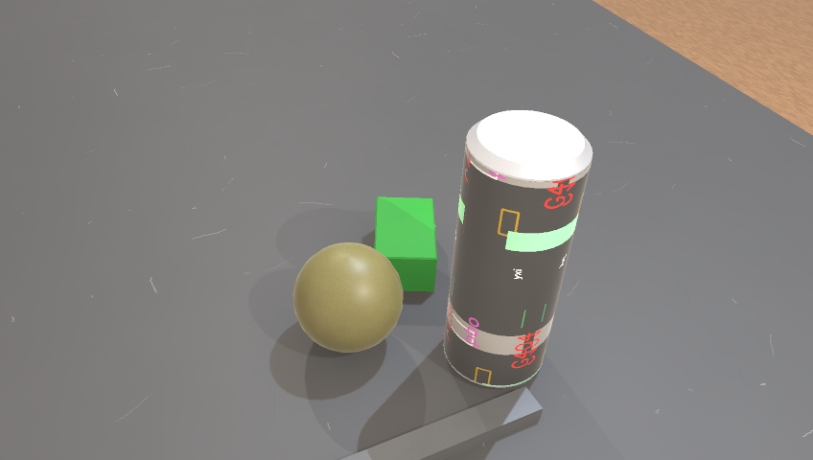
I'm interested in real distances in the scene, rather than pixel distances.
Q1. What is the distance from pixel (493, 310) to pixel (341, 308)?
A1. approximately 7.2 centimeters

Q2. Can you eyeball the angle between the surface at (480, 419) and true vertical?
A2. approximately 90 degrees

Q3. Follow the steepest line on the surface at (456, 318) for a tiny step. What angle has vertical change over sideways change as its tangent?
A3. approximately 90 degrees

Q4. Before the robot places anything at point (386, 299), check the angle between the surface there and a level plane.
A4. approximately 62 degrees

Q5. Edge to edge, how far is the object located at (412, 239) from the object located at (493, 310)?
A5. approximately 2.8 centimeters

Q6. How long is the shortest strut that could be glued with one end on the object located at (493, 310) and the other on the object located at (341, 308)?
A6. approximately 2.3 centimeters

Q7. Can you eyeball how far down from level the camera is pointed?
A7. approximately 38 degrees

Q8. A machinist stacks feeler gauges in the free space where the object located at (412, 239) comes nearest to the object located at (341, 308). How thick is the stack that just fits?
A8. approximately 0.9 centimeters

